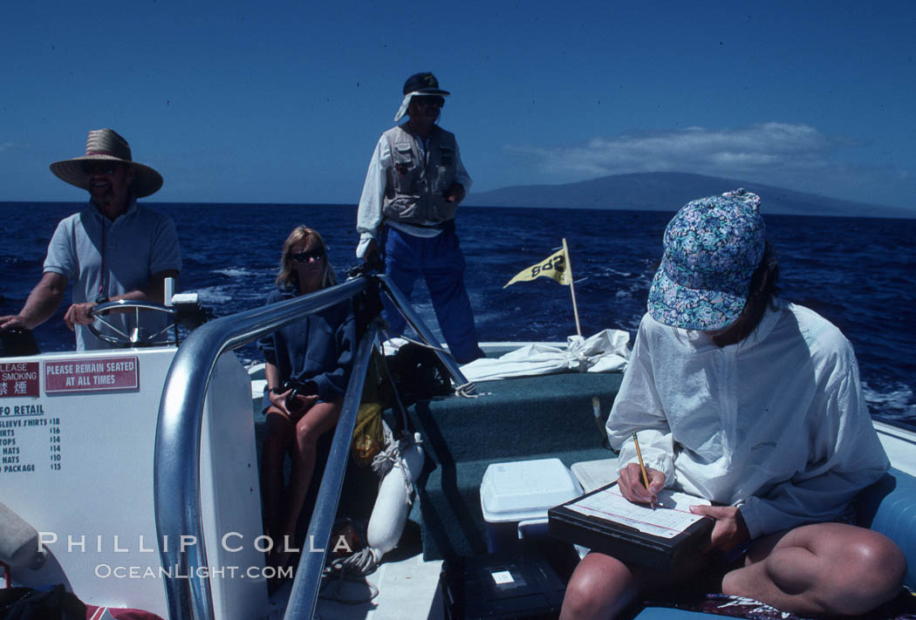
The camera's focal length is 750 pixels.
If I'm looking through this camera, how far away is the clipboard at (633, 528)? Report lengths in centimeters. 152.3
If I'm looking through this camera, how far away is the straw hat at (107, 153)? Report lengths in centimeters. 245.3
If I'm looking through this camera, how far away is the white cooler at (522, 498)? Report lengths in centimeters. 190.8
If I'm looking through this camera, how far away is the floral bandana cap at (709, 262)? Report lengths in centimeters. 146.5
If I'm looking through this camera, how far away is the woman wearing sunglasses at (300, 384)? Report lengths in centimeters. 233.1
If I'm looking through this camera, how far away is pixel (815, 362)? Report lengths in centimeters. 153.3
